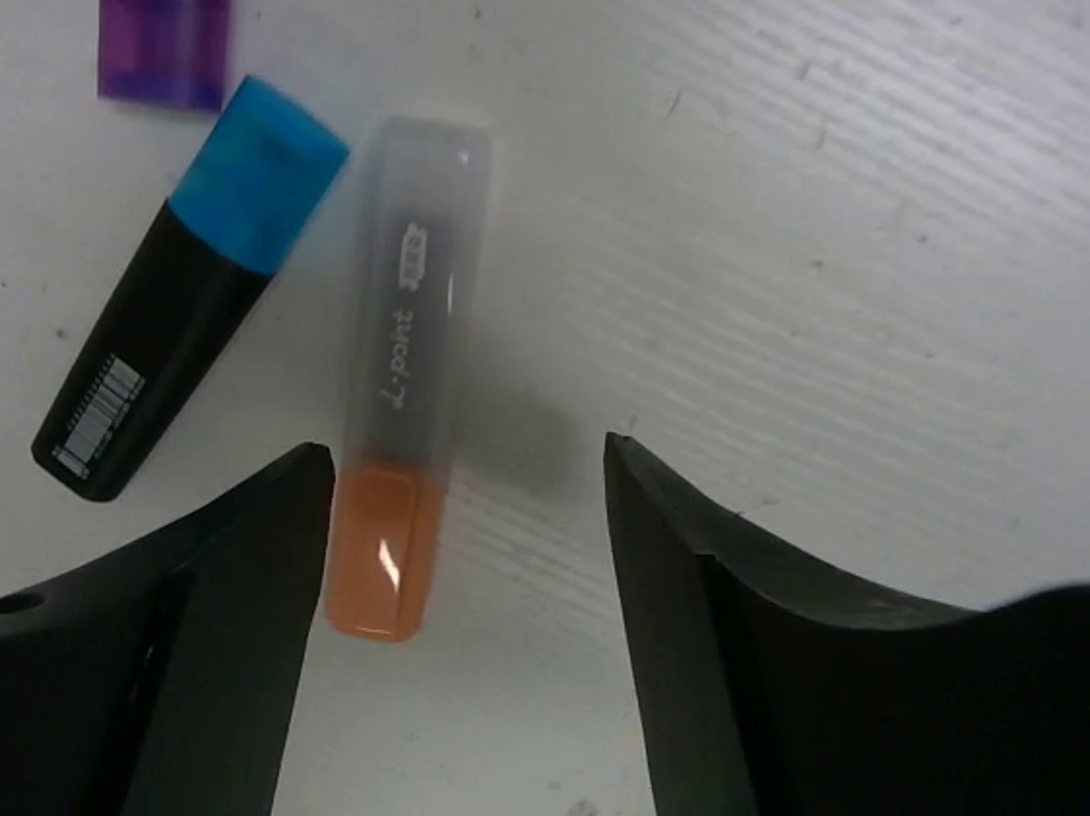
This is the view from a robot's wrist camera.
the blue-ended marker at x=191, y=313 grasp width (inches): 1
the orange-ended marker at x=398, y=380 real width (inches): 1
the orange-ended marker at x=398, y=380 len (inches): 5
